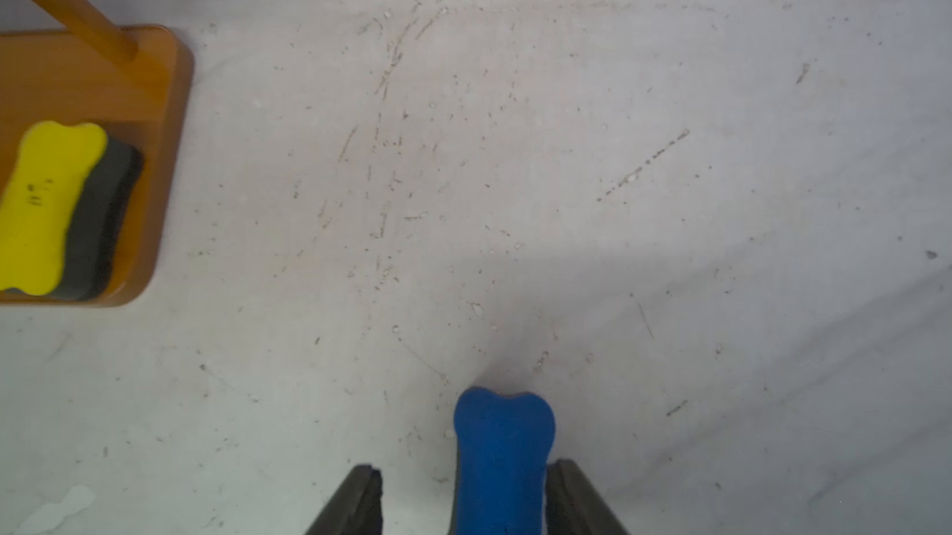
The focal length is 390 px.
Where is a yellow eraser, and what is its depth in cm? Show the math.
Position in the image: (22, 253)
Opposite edges: (11, 288), (66, 126)
Size in pixels = sqrt((66 - 11)^2 + (288 - 126)^2) = 171 px
Real size ≈ 6.6 cm
Distance from the camera = focal length * real size / size in pixels = 390 * 6.6 / 171 = 15.1 cm
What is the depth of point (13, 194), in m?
0.16
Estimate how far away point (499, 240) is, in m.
0.18
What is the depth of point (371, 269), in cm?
17.7
